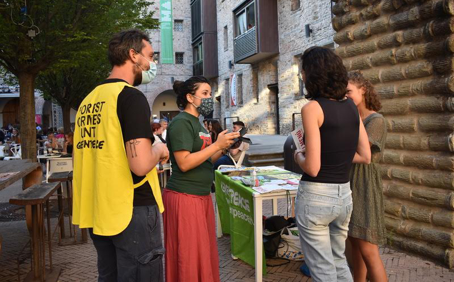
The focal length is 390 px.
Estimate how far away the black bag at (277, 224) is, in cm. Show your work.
Edges: (263, 224), (287, 222)
Physical size: about 27.8 cm
Size in pixels = sqrt((287 - 263)^2 + (224 - 222)^2) = 24 px
Distance from the camera = focal length * physical size / size in pixels = 390 * 27.8 / 24 = 451.8 cm
